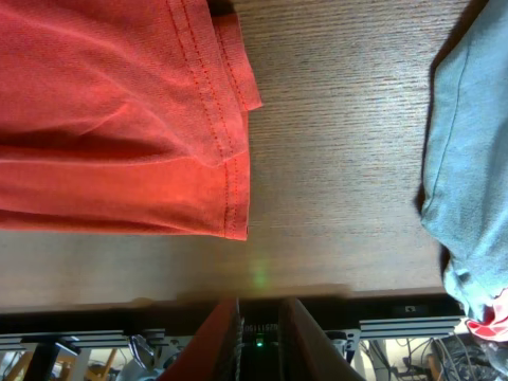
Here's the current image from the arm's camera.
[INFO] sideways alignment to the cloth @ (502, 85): 11.1 centimetres to the right.
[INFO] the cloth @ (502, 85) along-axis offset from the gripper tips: 9.1 centimetres.
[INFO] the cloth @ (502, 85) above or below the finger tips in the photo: Above.
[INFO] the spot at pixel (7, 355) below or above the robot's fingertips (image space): Below.
